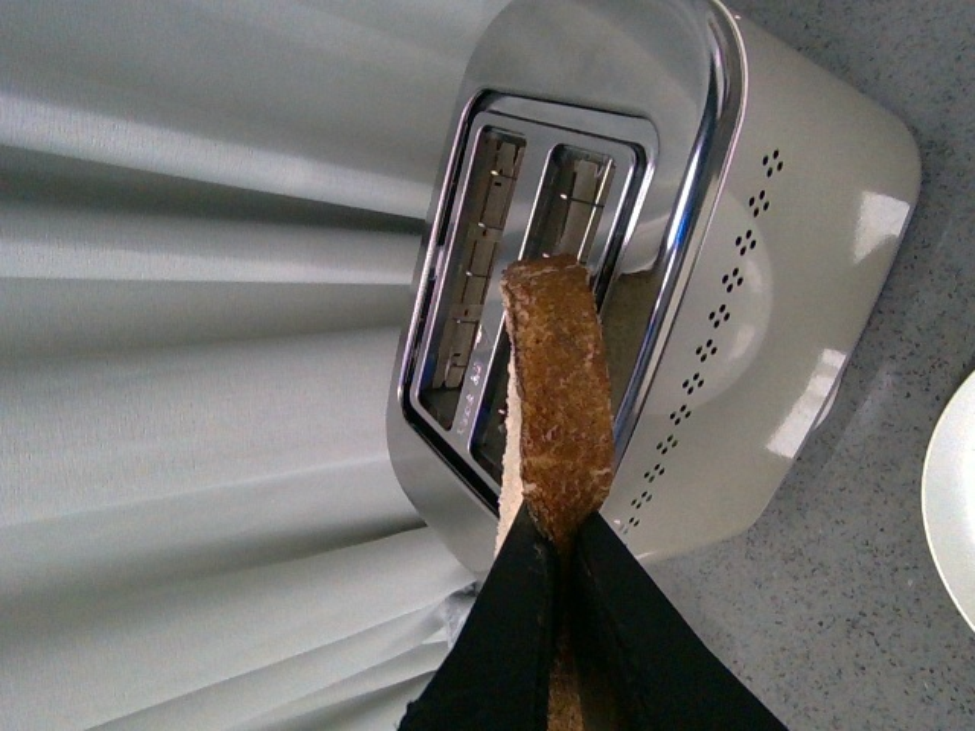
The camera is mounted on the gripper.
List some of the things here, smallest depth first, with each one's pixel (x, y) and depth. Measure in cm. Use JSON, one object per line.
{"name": "cream toaster", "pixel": [736, 212], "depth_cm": 19.7}
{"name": "gray curtain", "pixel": [212, 212], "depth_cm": 32.5}

